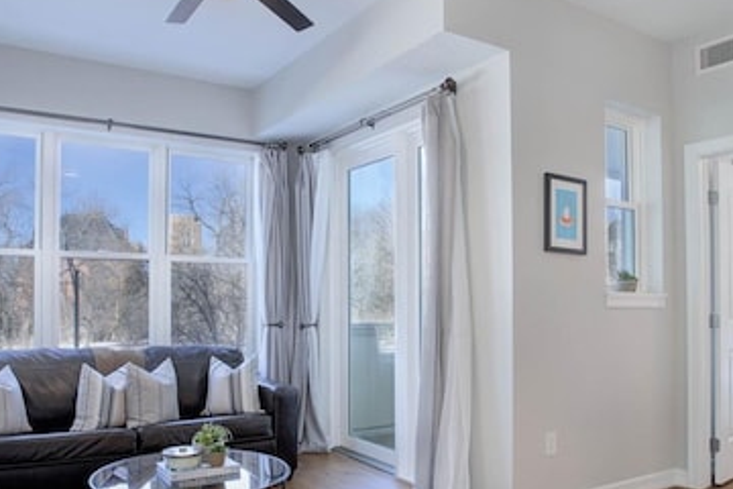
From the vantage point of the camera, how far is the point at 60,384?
3.96m

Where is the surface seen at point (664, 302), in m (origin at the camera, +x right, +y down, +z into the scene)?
(1.96, 0.39, 4.15)

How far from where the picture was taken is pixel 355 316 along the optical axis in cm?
504

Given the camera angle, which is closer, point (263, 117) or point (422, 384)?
point (422, 384)

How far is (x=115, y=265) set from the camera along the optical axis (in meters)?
4.68

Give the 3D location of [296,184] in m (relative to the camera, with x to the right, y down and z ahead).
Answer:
(-0.58, -0.48, 5.27)

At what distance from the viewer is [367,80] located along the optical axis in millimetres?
3943

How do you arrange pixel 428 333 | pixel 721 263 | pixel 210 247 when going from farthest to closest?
pixel 210 247
pixel 721 263
pixel 428 333

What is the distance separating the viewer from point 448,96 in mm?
3730

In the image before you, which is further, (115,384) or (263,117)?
(263,117)

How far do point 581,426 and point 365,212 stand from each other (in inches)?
89.5

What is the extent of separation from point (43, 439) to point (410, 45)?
2.97 meters

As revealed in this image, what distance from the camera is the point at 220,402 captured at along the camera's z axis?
419cm

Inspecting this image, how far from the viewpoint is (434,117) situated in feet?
12.2

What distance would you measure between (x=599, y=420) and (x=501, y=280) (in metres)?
1.09

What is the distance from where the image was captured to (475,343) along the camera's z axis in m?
3.58

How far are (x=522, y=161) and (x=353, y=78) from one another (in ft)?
3.88

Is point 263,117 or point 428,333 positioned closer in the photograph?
point 428,333

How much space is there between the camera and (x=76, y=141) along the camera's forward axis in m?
4.65

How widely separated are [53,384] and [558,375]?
3.12 metres

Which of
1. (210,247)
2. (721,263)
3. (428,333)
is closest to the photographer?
(428,333)

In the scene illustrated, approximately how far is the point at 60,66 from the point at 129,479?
3.09m

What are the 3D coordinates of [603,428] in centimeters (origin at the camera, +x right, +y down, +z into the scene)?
(142, 111, 370)
